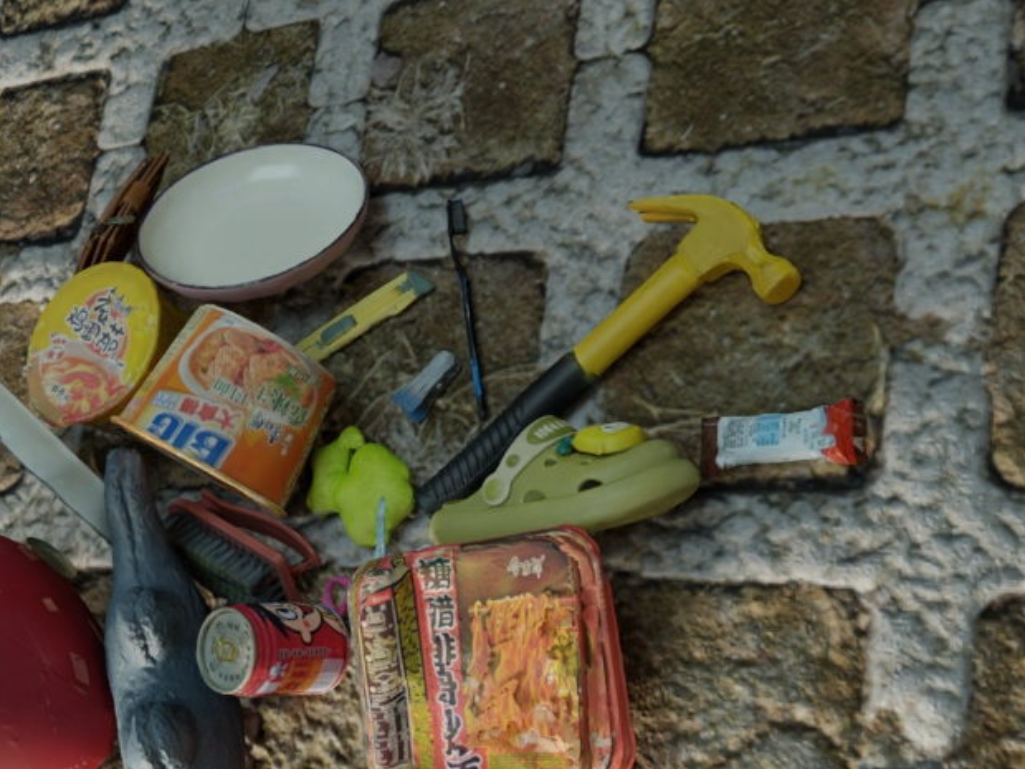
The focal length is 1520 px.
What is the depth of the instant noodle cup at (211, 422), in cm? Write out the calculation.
Edge pixels: (157, 362), (312, 447)
Physical span across the line of sight: about 13.3 cm
Span in the image = sqrt((312 - 157)^2 + (447 - 362)^2) = 177 px
Depth = focal length * physical span / span in the image = 1520 * 13.3 / 177 = 114.2 cm
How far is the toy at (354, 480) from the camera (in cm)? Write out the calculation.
Edge pixels: (316, 450), (407, 518)
Physical span across the line of sight: about 8.4 cm
Span in the image = sqrt((407 - 316)^2 + (518 - 450)^2) = 114 px
Depth = focal length * physical span / span in the image = 1520 * 8.4 / 114 = 112.0 cm
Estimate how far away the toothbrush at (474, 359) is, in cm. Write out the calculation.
Edge pixels: (454, 195), (478, 422)
Physical span across the line of sight: about 17.0 cm
Span in the image = sqrt((478 - 454)^2 + (422 - 195)^2) = 228 px
Depth = focal length * physical span / span in the image = 1520 * 17.0 / 228 = 113.3 cm
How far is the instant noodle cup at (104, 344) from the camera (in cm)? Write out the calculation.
Edge pixels: (146, 272), (41, 416)
Physical span across the line of sight: about 14.5 cm
Span in the image = sqrt((146 - 41)^2 + (416 - 272)^2) = 178 px
Depth = focal length * physical span / span in the image = 1520 * 14.5 / 178 = 123.8 cm
